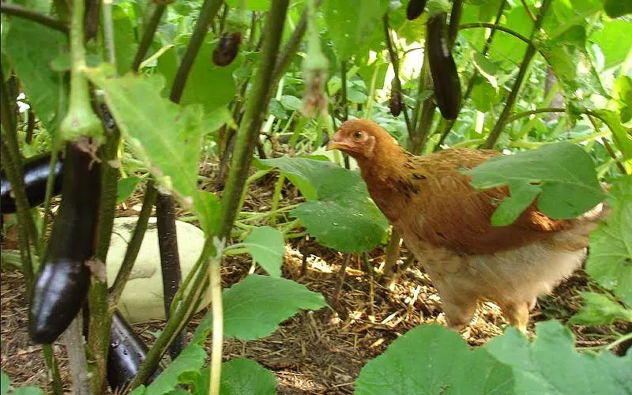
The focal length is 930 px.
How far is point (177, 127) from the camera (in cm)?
76.8
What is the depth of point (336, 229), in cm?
137.6
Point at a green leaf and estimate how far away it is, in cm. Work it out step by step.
Pixel: (550, 178)
Edge pixels: (463, 171), (600, 187)
Apparent size = sqrt((600 - 463)**2 + (187 - 171)**2) = 138 px
Physical size ~ 14.9 cm
Distance = focal length * physical size / apparent size = 930 * 14.9 / 138 = 100.4 cm
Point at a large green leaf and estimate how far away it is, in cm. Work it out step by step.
Pixel: (156, 127)
Edge pixels: (103, 65), (197, 184)
Apparent size = sqrt((197 - 103)**2 + (184 - 65)**2) = 152 px
Physical size ~ 12.3 cm
Distance = focal length * physical size / apparent size = 930 * 12.3 / 152 = 75.3 cm
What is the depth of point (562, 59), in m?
1.272
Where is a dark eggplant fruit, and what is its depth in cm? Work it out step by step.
Pixel: (67, 250)
Edge pixels: (48, 341), (88, 153)
Apparent size = sqrt((88 - 48)**2 + (341 - 153)**2) = 192 px
Physical size ~ 16.9 cm
Distance = focal length * physical size / apparent size = 930 * 16.9 / 192 = 81.9 cm
